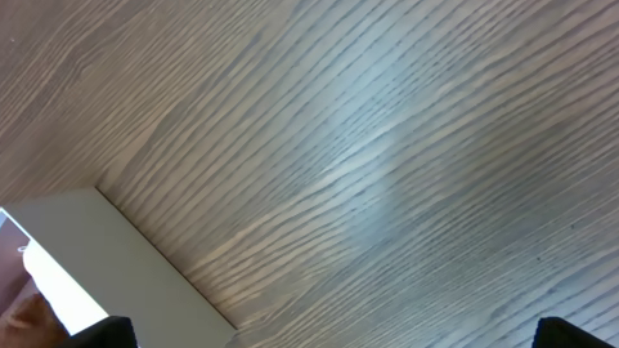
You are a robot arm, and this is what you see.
Q1. Range to the wooden table at <433, 150>, in inches? A rough figure will do.
A1. 12 inches

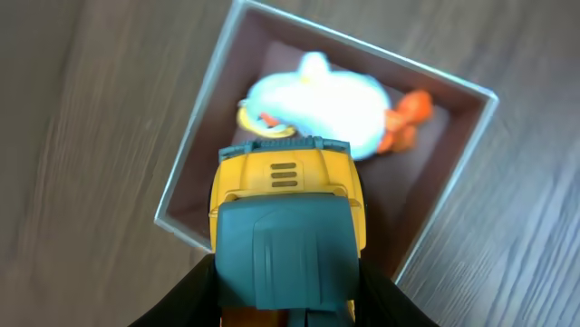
Q2. Range to the spot at pixel <437, 274>, in inches? A rough figure will do.
A2. 11 inches

